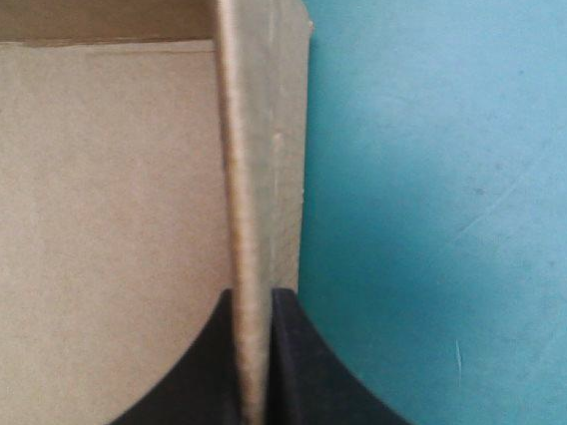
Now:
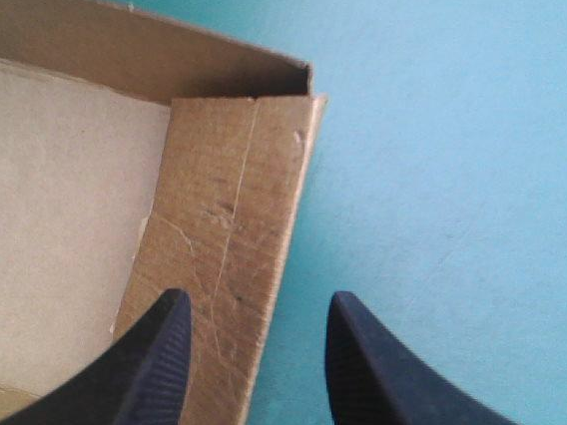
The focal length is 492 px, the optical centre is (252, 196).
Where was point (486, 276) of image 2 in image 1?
[533, 258]
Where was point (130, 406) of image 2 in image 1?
on the gripper
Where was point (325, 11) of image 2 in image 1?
out of view
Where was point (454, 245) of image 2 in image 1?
[487, 204]
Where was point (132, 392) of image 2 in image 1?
on the gripper
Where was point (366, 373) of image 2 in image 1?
on the gripper
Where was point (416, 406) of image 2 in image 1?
on the gripper
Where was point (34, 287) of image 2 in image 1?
out of view
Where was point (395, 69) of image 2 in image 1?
out of view
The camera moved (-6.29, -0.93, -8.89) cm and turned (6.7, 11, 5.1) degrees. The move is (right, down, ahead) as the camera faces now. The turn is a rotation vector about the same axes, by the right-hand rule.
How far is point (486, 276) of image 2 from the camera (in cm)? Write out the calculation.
Same point in image 1: (533, 258)
Lens distortion: small
Without the rotation = (533, 258) rotated by (-6.7, -11, -5.1) degrees = (429, 290)
Parallax in x = 429 - 486 = -57 px
Pixels from centre = 429 - 252 = 177 px
Depth = (focal length * move right - pixels from centre * move ahead) / parallax = (492 * (-6.29) - 177 * (-8.89)) / (-57) = (-3094.68 - (-1573.53)) / (-57) = -1521.15 / (-57) = 26.7 cm
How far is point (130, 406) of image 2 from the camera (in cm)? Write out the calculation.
Same point in image 1: it moves with the camera, so can't triangulate
Depth by eye ~ 7.1 cm
